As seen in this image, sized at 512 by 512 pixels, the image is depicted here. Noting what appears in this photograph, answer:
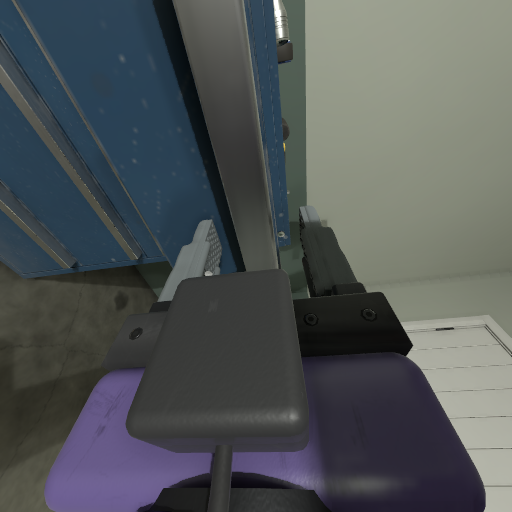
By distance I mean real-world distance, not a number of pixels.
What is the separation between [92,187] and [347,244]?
1.188 metres

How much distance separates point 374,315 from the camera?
0.211 feet

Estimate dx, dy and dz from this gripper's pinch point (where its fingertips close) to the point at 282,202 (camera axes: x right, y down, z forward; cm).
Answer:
(7.0, -12.4, 40.4)

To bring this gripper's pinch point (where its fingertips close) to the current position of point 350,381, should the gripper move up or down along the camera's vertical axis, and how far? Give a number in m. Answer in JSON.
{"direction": "down", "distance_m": 0.051}

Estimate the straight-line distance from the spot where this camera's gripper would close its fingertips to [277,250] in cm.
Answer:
3.8

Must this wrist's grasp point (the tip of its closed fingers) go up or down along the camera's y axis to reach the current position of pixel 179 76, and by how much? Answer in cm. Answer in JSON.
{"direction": "up", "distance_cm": 7.5}

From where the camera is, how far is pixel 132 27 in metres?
0.099

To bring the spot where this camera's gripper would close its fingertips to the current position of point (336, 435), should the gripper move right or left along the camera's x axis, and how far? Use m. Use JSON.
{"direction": "right", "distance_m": 0.016}

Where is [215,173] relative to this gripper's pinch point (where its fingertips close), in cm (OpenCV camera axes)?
(-2.9, -3.6, -1.4)

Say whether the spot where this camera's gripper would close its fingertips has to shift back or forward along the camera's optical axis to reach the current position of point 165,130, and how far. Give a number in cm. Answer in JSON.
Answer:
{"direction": "back", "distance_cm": 3.1}

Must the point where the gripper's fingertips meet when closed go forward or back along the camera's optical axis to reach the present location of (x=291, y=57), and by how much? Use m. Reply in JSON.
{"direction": "forward", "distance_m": 0.369}

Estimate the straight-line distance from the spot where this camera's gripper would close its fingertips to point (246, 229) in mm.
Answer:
26

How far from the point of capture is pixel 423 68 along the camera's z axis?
72.9cm

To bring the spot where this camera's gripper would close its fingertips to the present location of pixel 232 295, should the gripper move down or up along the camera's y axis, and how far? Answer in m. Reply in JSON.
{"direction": "down", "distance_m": 0.030}

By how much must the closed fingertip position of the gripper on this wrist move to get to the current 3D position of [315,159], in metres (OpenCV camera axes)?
(0.262, -0.407, 0.768)

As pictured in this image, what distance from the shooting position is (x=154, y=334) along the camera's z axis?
0.238 feet

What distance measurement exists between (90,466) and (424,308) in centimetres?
164.7

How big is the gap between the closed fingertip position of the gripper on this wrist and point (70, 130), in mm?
562

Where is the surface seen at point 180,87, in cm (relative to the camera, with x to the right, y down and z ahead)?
(-4.1, -9.1, 11.3)

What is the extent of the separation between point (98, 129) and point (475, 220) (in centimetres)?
162.0
